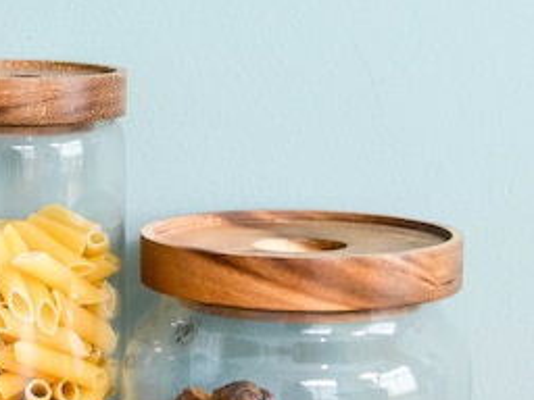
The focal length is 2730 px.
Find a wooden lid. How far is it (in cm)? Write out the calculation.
Pixel: (299, 261)
Opposite edges: (140, 257), (462, 261)
Size in pixels = sqrt((462 - 140)**2 + (261 - 257)**2) = 322 px
Physical size ~ 12.2 cm
Distance = focal length * physical size / size in pixels = 2730 * 12.2 / 322 = 103.4 cm
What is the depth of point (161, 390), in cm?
108.0
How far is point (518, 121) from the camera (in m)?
1.137
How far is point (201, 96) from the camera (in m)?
1.133
